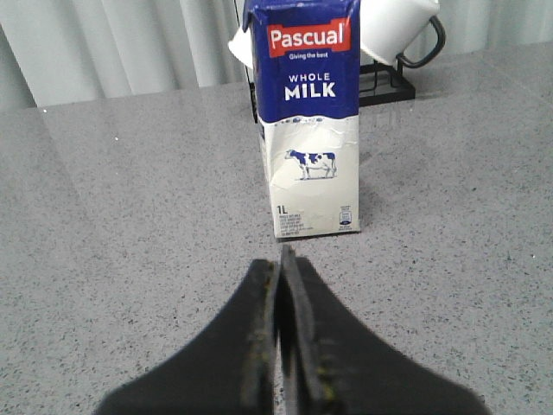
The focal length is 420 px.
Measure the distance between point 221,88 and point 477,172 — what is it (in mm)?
447

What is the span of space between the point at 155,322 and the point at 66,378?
65mm

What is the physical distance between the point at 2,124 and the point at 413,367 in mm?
799

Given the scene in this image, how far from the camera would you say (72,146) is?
0.59 meters

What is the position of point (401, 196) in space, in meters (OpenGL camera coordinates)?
(0.119, -0.008, -0.407)

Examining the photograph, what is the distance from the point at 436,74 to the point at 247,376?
68.0cm

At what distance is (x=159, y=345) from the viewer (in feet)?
0.97

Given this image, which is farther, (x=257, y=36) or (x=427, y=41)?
(x=427, y=41)

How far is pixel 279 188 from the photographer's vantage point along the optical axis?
339mm

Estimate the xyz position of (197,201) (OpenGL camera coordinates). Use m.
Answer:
(-0.084, -0.013, -0.443)

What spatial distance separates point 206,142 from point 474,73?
1.371 feet

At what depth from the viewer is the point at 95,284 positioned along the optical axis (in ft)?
1.17

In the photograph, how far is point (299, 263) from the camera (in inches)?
4.48

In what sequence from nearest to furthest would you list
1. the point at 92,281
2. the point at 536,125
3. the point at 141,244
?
the point at 92,281 → the point at 141,244 → the point at 536,125

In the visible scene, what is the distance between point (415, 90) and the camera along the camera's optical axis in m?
0.59

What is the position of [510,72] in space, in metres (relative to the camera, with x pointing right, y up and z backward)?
(0.347, 0.173, -0.637)

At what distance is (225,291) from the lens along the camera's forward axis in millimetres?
331

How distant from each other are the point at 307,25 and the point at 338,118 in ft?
0.22

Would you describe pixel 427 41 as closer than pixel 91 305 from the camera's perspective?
No

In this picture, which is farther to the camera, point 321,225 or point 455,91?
point 455,91

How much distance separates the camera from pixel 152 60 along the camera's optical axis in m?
0.71

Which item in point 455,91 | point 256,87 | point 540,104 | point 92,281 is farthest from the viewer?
point 455,91

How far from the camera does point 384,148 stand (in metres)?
0.49
